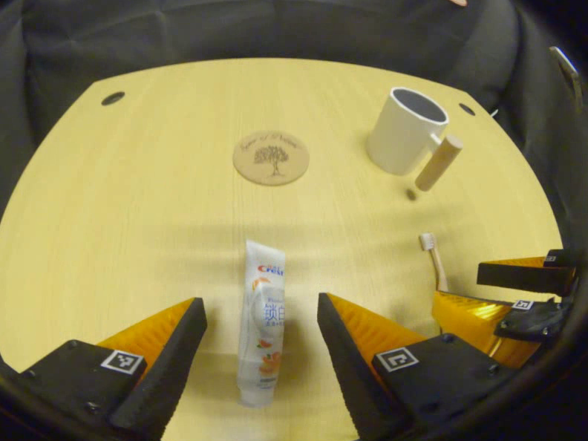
Jaw opening for the round coaster @ (x=269, y=159)?
A) 92 millimetres
B) 193 millimetres
C) 401 millimetres

A

What's the z-distance of the round coaster @ (x=269, y=159) from the camera?
A) 59 millimetres
B) 280 millimetres
C) 129 millimetres

B

